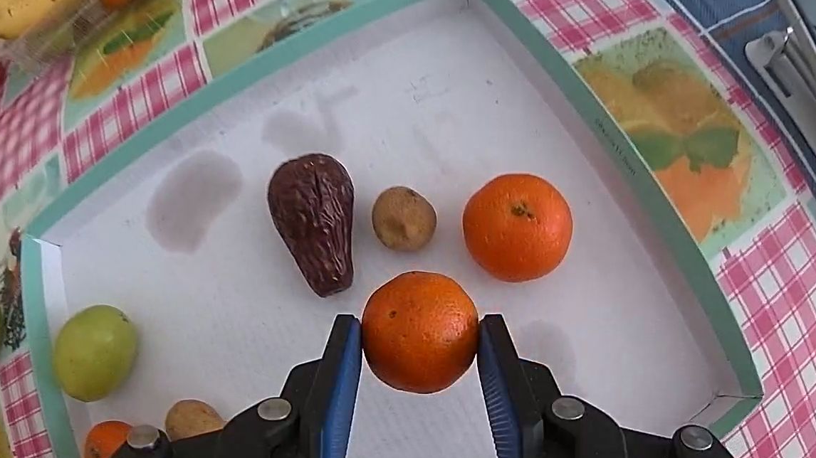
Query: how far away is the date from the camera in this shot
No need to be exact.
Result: 6 inches
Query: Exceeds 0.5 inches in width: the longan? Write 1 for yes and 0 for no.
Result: 1
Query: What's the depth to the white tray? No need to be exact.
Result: 8 inches
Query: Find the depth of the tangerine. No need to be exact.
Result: 4 inches
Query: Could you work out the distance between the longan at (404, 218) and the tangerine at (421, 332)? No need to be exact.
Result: 2 inches
